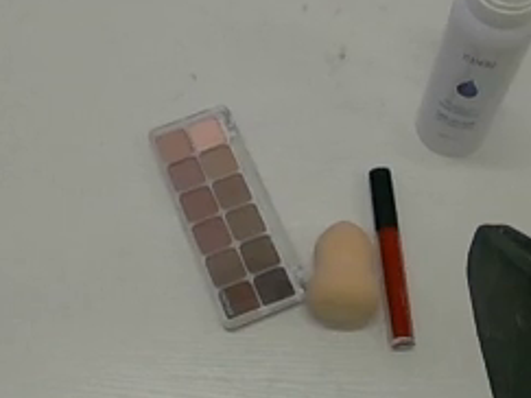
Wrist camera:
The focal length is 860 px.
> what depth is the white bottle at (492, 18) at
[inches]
15.7 in.
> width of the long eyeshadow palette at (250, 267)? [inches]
2.0 in.
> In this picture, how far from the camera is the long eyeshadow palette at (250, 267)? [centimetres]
47.6 cm.
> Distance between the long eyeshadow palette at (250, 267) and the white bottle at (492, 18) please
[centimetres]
18.8 cm.
